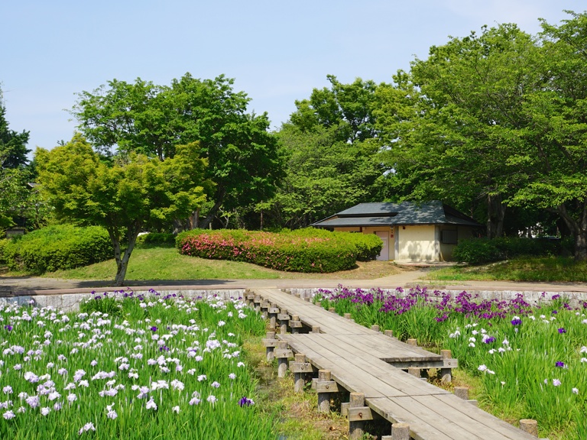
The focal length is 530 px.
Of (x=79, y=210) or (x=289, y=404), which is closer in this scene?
(x=289, y=404)

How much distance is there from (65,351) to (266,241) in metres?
17.5

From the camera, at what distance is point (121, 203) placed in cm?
1611

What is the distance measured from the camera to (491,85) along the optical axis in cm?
2154

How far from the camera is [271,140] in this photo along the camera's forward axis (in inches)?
1274

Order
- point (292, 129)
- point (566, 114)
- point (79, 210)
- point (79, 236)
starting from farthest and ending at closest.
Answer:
point (292, 129) → point (79, 236) → point (566, 114) → point (79, 210)

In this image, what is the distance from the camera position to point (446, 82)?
927 inches

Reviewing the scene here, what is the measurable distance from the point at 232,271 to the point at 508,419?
17643mm

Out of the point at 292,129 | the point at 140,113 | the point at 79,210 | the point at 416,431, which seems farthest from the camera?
the point at 292,129

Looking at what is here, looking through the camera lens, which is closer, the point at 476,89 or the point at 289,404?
the point at 289,404

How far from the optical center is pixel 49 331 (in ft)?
22.7

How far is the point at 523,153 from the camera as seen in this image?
21099mm

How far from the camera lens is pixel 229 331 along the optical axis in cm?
831

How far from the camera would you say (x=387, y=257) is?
33678 millimetres

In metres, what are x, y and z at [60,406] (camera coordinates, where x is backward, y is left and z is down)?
(-4.24, 1.82, 1.46)

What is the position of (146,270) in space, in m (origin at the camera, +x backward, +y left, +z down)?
(-22.49, 6.14, 2.12)

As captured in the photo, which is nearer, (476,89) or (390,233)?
(476,89)

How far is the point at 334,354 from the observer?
639 cm

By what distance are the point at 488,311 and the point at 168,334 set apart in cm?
524

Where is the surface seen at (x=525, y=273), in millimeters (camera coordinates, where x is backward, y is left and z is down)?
(-20943, -9317, 2133)

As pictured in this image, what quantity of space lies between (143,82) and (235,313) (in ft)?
85.8

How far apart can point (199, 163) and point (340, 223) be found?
564 inches

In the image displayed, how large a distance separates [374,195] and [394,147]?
38.8 ft
